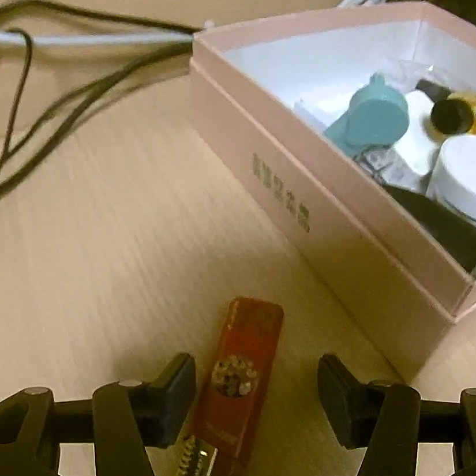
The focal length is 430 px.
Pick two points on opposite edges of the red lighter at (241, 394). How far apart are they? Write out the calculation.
True span ≈ 2.2 cm
Opposite edges: (204, 385), (263, 400)
Apparent span = √((263 − 204)² + (400 − 385)²) = 61 px
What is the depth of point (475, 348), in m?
0.169
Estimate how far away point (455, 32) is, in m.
0.259
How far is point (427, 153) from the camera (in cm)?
20.3
